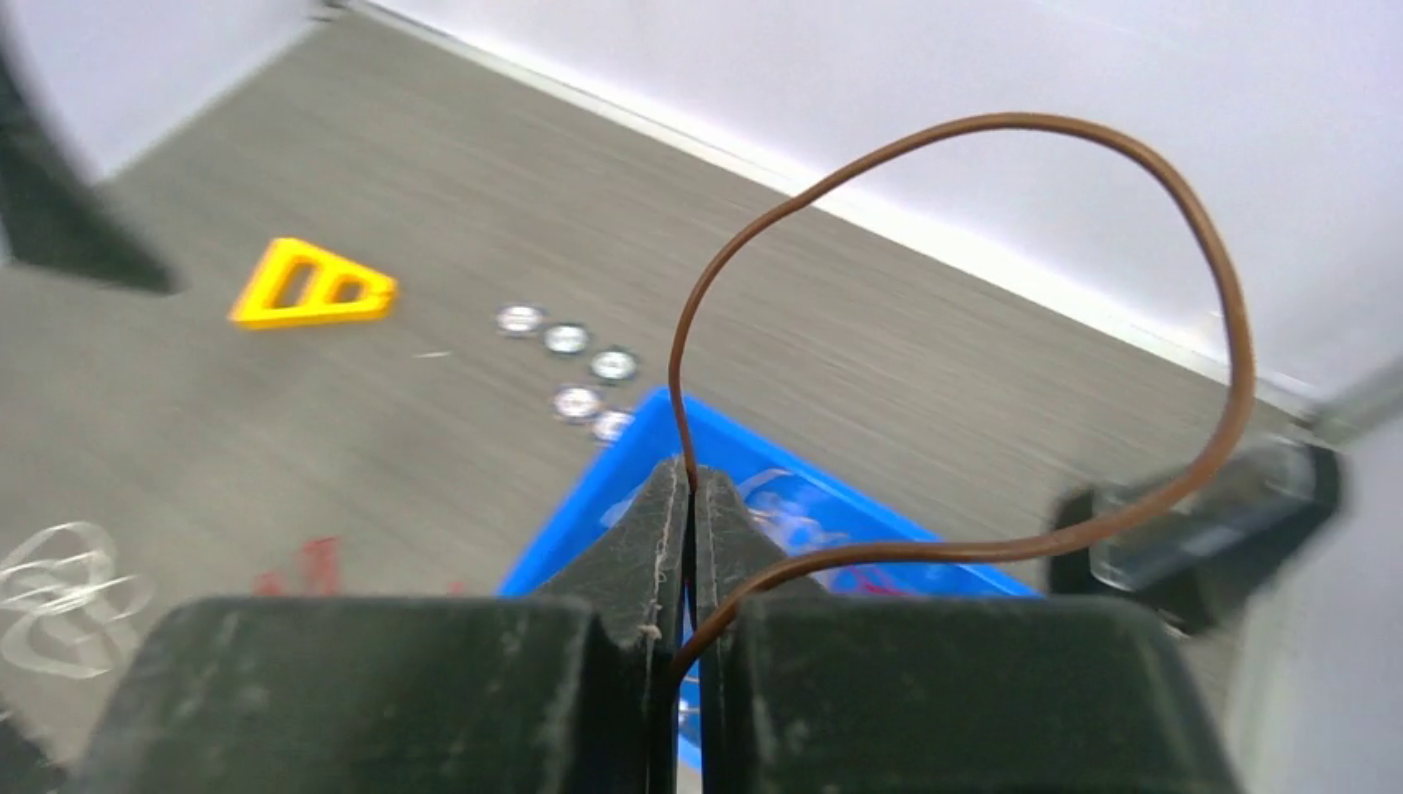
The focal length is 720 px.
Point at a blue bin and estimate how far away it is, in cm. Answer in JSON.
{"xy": [816, 513], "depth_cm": 51.1}
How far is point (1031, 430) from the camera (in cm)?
59.5
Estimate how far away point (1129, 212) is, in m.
0.577
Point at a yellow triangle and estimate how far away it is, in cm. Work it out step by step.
Position in the image: (290, 257)
Opposite edges: (248, 283), (396, 283)
Span in the image = 396 - 248 = 148 px
Actual span ≈ 13.4 cm
Depth = focal length × actual span / span in the image = 720 × 13.4 / 148 = 65.2 cm
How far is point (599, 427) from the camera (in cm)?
59.3
